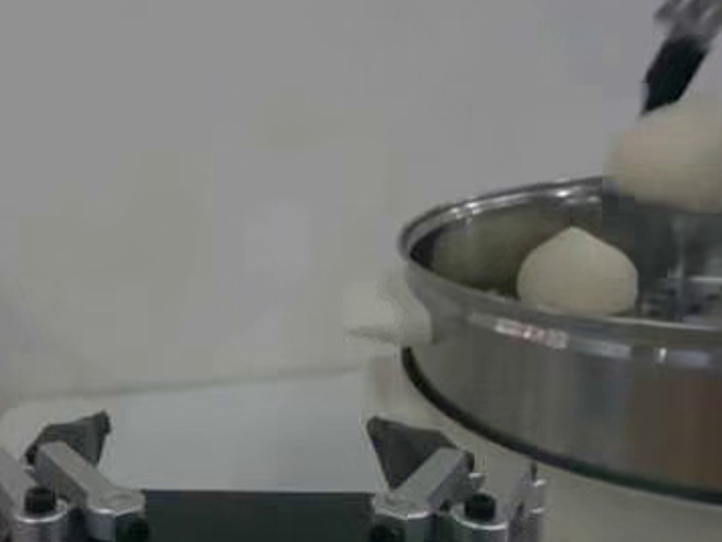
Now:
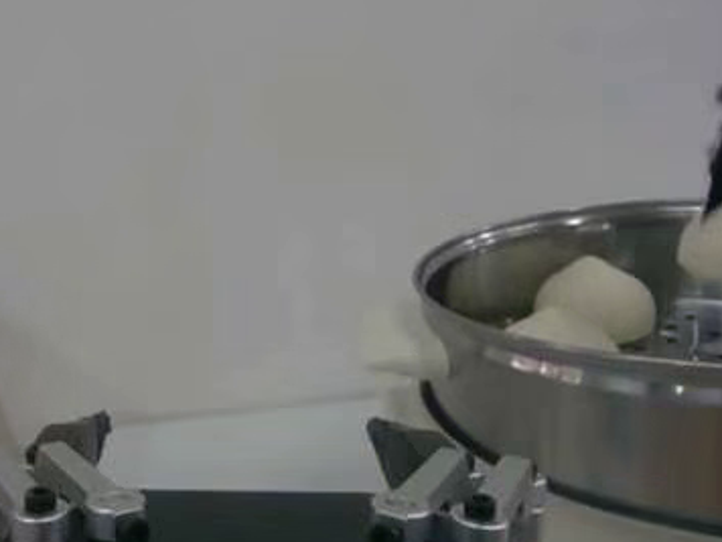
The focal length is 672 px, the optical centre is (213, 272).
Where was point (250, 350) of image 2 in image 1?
[229, 320]
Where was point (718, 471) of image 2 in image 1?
[702, 437]
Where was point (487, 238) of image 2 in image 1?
[473, 208]
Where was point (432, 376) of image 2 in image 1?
[414, 342]
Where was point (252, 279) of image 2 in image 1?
[233, 248]
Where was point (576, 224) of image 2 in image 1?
[563, 196]
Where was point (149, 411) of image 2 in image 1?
[128, 382]
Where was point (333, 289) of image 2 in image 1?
[315, 260]
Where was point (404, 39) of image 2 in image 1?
[393, 6]
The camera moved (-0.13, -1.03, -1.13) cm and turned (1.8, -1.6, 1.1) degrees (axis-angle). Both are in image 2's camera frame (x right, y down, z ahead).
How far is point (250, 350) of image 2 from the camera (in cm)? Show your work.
Match in image 1: (229, 320)
Lens distortion: small
With the camera's turn undone = (229, 320) rotated by (-1.8, 1.6, -1.1) degrees = (249, 341)
Shift in y = 341 - 350 = -9 px, too small to triangulate
Depth by eye ≈ 70.2 cm
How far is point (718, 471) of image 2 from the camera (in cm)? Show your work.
Match in image 1: (702, 437)
Lens distortion: too large to triangulate
Depth by eye ≈ 25.5 cm
